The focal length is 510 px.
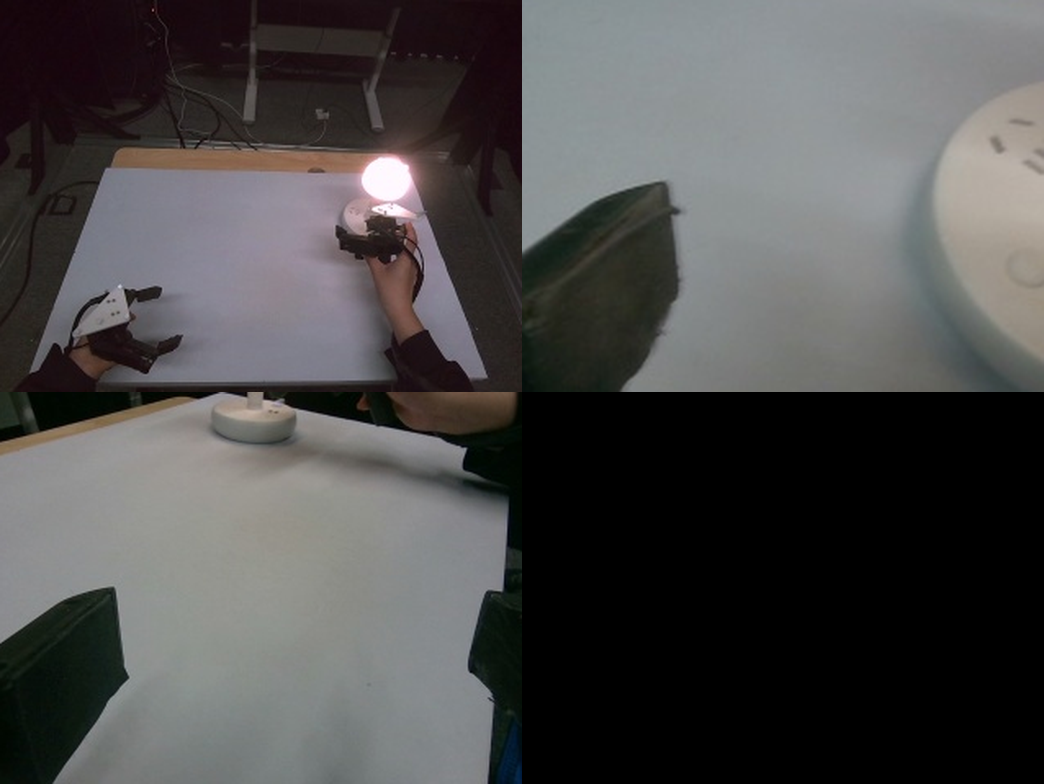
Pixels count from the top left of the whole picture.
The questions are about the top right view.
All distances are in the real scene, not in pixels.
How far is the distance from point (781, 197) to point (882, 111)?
0.060 meters

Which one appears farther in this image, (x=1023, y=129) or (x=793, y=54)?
(x=793, y=54)

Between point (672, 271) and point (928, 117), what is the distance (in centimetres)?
15.3

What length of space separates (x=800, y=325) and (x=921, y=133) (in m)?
0.094

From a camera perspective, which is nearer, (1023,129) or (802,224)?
(1023,129)

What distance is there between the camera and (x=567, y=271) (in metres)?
0.067

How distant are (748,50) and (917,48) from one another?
0.083m

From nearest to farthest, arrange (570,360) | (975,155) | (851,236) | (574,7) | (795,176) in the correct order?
(570,360)
(975,155)
(851,236)
(795,176)
(574,7)

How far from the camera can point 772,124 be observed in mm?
223

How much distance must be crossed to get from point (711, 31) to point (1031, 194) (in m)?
0.185

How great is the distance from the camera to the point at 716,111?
233mm

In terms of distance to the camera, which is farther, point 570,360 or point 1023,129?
point 1023,129

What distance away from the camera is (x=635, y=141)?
0.753 ft

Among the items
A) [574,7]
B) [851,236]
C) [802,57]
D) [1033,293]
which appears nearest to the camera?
[1033,293]

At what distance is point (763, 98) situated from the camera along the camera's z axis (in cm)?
23.3

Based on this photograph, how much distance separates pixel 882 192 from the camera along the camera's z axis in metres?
0.193

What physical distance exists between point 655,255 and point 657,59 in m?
0.196

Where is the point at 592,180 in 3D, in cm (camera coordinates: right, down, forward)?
(-7.5, -0.7, 22.1)

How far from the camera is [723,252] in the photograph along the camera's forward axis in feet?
0.624

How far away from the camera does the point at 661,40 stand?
0.880ft

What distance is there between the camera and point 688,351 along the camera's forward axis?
17.2 centimetres

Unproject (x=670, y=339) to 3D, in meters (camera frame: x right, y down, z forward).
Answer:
(-0.036, 0.046, 0.175)

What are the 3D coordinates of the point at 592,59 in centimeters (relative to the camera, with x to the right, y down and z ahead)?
(-9.3, -6.8, 26.8)
